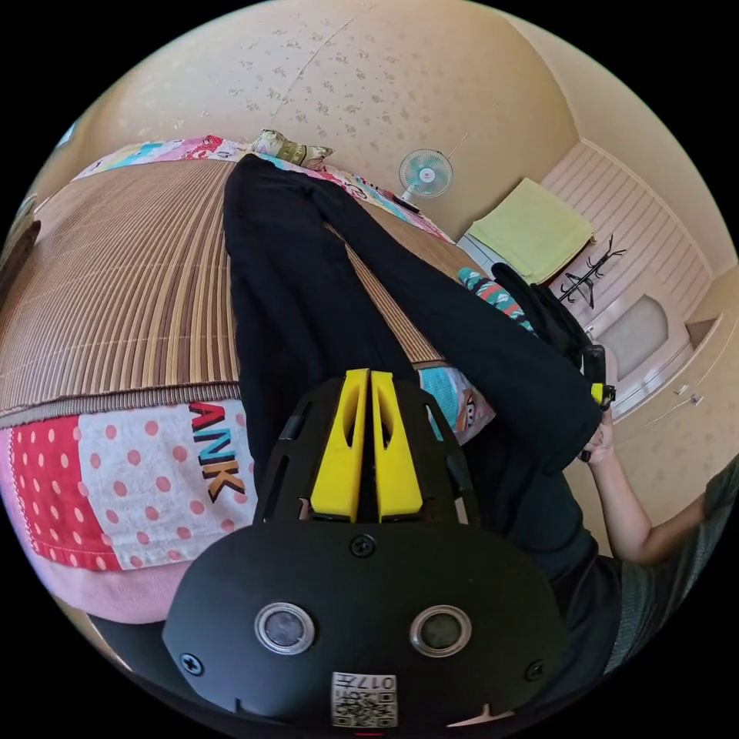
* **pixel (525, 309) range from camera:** 58.7 centimetres
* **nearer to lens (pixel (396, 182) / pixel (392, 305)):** pixel (392, 305)
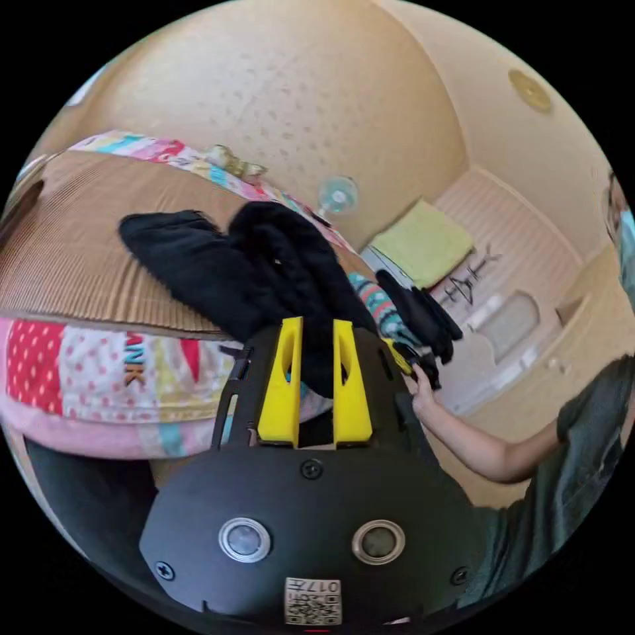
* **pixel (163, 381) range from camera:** 17.5 centimetres
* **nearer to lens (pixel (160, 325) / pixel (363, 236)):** pixel (160, 325)
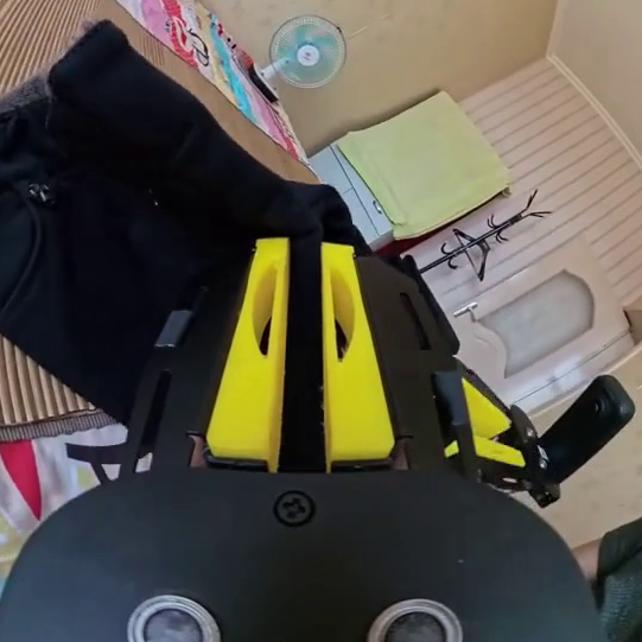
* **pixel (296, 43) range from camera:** 127.0 centimetres
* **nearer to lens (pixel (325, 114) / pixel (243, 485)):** pixel (243, 485)
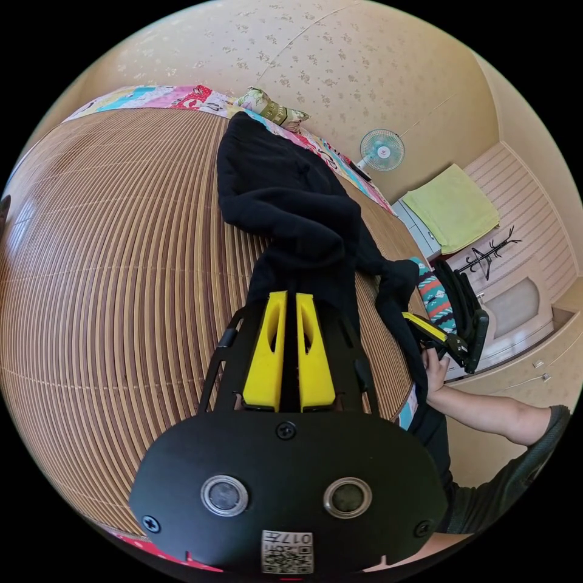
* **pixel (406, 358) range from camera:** 31.0 centimetres
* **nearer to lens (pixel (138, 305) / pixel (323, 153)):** pixel (138, 305)
